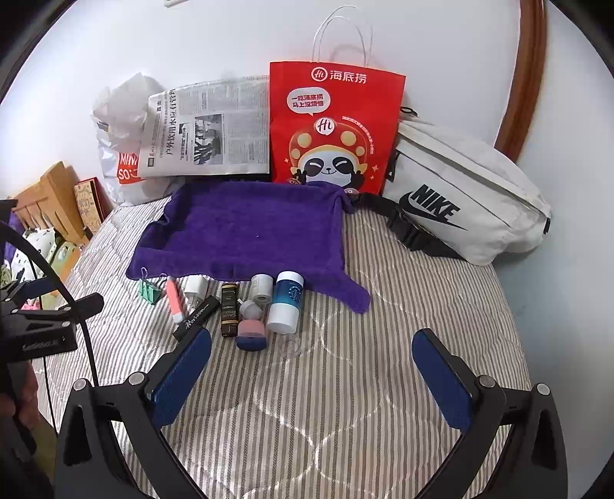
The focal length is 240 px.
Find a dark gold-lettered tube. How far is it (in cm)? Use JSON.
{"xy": [229, 307], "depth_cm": 29.5}
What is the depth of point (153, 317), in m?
0.28
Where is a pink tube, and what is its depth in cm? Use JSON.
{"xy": [175, 299], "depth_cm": 29.4}
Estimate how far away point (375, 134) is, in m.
0.37
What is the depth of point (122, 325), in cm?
26.6
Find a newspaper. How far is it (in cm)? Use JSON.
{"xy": [207, 131], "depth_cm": 37.8}
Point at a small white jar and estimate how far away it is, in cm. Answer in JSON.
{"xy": [262, 288], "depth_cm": 29.8}
